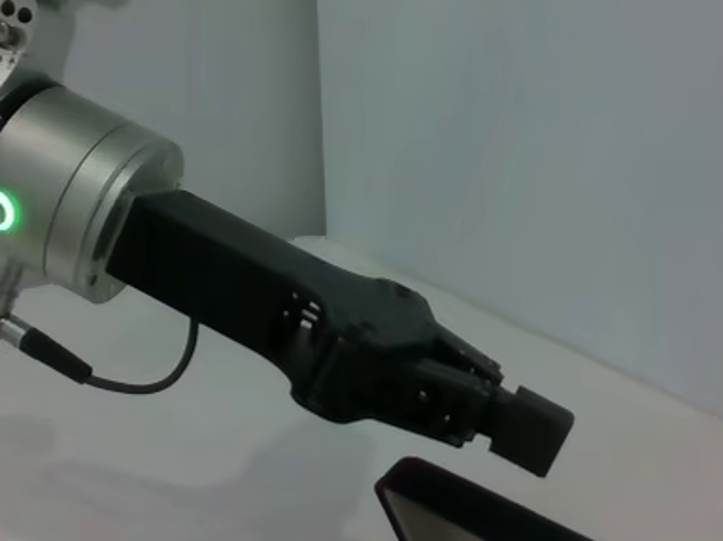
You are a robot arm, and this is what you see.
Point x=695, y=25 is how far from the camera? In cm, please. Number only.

57.5

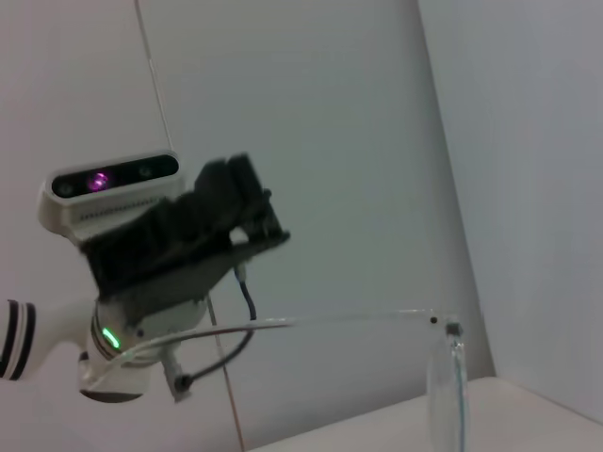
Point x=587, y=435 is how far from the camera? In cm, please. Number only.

62.7

